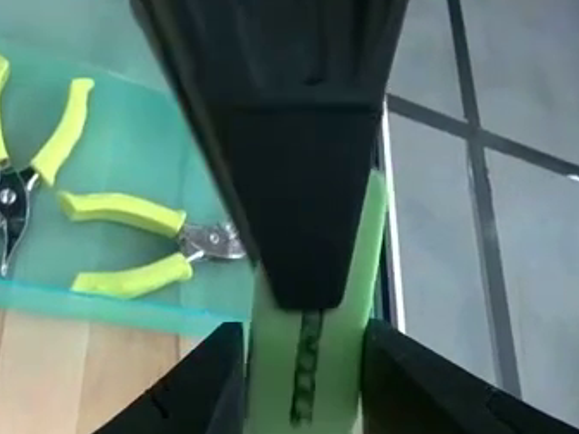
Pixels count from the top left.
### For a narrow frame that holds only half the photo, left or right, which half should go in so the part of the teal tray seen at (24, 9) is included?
left

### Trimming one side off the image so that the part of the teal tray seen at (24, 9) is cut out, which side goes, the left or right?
left

